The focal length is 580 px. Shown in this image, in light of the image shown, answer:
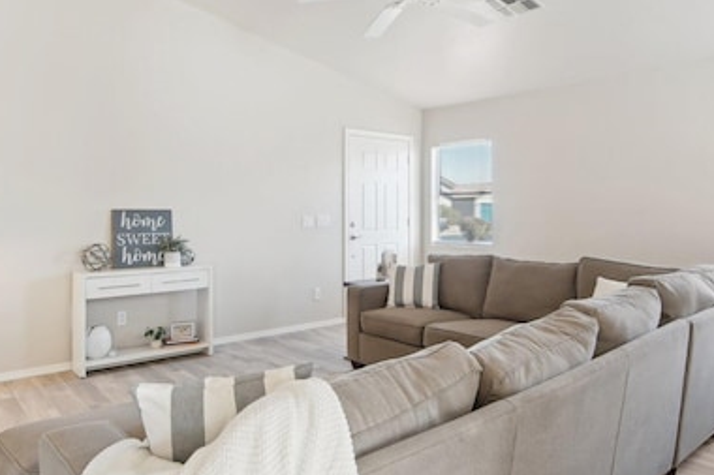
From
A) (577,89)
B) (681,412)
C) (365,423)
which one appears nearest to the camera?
(365,423)

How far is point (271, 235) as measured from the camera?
5694 millimetres

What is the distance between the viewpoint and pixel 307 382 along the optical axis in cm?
132

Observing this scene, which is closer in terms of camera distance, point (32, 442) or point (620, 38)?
point (32, 442)

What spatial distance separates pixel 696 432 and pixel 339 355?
2.81 metres

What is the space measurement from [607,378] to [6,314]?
13.7 feet

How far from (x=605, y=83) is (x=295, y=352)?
3.70 metres

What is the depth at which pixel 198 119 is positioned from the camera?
5189 mm

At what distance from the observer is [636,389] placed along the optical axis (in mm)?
2150

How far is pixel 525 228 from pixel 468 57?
1869mm

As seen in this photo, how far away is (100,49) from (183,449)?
4.20 meters

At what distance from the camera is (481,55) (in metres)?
5.08

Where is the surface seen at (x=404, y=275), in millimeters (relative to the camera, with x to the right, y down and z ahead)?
(379, 281, 4468)

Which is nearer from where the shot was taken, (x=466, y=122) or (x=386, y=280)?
(x=386, y=280)

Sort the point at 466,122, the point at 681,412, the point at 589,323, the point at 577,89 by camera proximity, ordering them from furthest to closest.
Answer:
the point at 466,122
the point at 577,89
the point at 681,412
the point at 589,323

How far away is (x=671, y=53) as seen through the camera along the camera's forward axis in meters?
4.46

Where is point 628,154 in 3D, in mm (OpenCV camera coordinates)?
(2444, -745, 5021)

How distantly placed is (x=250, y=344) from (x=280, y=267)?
0.79 m

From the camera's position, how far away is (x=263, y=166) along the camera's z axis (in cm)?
561

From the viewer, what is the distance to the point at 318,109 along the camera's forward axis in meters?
5.95

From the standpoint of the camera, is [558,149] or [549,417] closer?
[549,417]

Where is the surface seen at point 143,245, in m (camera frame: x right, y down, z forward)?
(-1.74, 0.05, 4.92)

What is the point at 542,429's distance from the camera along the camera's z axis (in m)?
1.67
